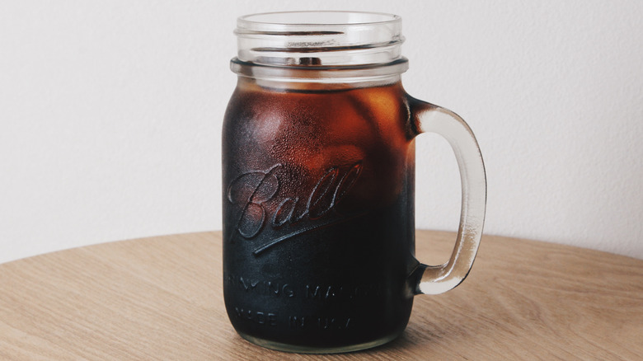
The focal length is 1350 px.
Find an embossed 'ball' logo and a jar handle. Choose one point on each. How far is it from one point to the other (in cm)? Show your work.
Embossed 'ball' logo: pixel (286, 207), depth ≈ 53.5 cm
Jar handle: pixel (468, 198), depth ≈ 56.2 cm
Gap in the image plane ≈ 7.5 cm
Depth gap = 56.2 - 53.5 = 2.7 cm
Straight-line distance = √(gap in the image plane² + depth gap²) = √(7.5² + 2.7²) = 8.0 cm
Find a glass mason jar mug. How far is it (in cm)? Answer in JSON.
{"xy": [331, 185], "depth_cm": 52.9}
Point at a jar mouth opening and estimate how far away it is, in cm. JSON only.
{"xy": [320, 39], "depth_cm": 53.2}
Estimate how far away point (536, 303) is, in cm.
62.4
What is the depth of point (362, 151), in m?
0.531
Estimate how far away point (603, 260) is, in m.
0.701
